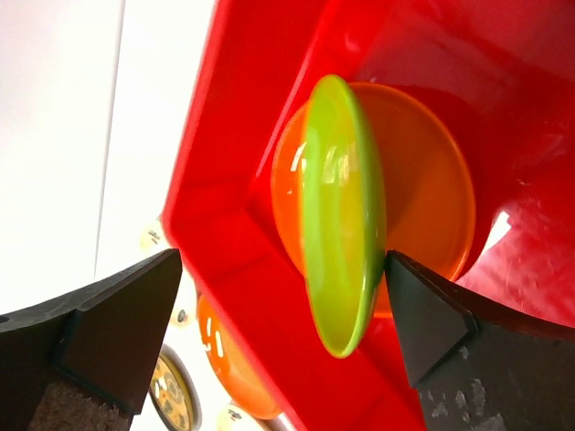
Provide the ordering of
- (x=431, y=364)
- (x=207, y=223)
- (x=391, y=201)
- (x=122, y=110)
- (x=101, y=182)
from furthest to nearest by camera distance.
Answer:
(x=101, y=182), (x=122, y=110), (x=207, y=223), (x=391, y=201), (x=431, y=364)

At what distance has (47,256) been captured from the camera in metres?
0.643

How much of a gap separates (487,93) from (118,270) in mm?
642

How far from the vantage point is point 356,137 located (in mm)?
141

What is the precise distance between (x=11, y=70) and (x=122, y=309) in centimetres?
51.9

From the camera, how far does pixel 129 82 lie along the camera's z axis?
1.521ft

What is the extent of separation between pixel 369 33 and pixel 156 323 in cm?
20.1

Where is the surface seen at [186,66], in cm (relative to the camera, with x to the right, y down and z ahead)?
(-10.3, -15.3, 36.6)

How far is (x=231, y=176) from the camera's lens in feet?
0.979

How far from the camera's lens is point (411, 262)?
12.6 centimetres

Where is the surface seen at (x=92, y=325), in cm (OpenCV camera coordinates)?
(-4.7, 2.7, 8.8)

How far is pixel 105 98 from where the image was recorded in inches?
19.65

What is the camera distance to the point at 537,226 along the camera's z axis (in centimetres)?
17.7

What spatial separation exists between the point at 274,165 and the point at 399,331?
0.148 m

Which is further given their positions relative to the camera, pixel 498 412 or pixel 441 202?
pixel 441 202

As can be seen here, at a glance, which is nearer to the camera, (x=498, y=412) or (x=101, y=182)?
(x=498, y=412)

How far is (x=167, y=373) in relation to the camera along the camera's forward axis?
56.3 cm

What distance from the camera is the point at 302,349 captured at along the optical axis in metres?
0.264

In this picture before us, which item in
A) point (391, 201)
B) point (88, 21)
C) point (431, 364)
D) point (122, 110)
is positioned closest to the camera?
point (431, 364)

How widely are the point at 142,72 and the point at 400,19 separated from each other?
0.340m

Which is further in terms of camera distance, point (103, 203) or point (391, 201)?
point (103, 203)

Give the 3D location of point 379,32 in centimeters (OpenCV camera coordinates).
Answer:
(5.6, -11.1, 21.3)

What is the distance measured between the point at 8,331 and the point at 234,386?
1.266ft
